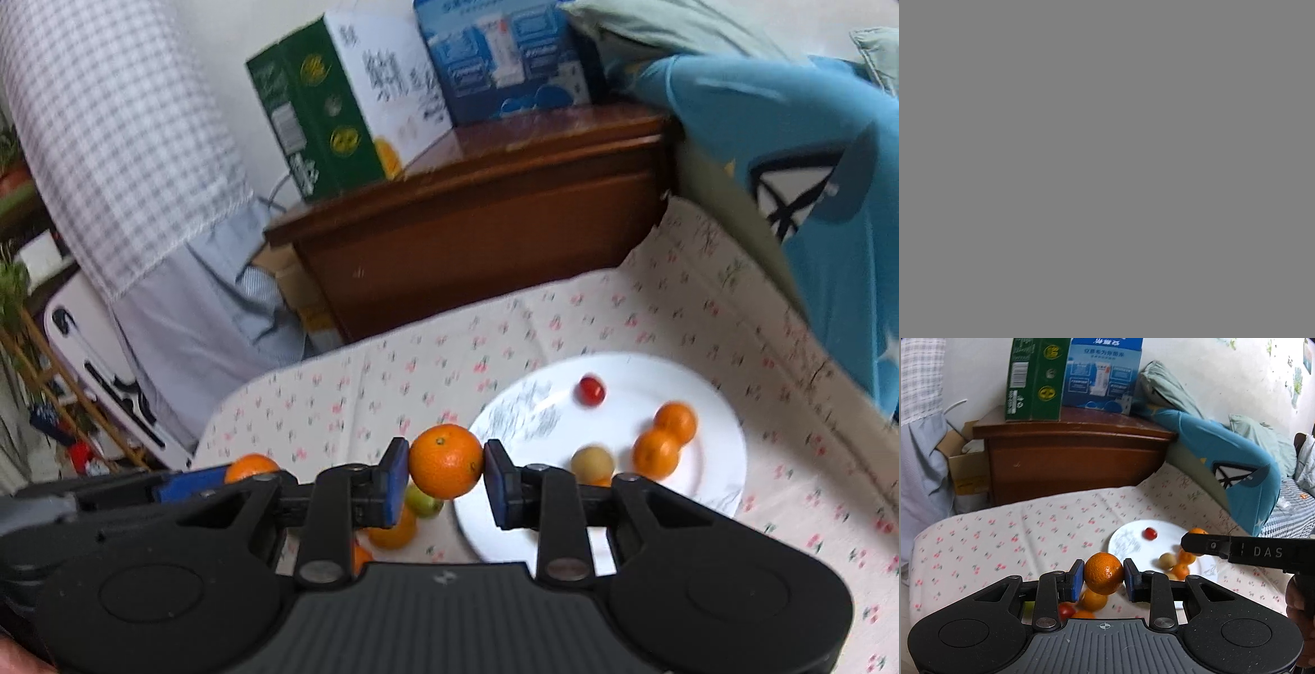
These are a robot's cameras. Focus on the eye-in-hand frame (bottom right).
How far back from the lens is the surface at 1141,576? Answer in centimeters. Around 11.1 centimeters.
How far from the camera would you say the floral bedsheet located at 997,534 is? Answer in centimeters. Its depth is about 32.0 centimeters.
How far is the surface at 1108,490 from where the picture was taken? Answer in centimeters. It's 49.9 centimeters away.
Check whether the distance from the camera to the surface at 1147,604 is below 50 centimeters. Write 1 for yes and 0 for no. 1
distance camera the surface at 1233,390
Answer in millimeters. Somewhere near 883 millimeters.
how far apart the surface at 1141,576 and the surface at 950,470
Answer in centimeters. Approximately 59.3 centimeters.
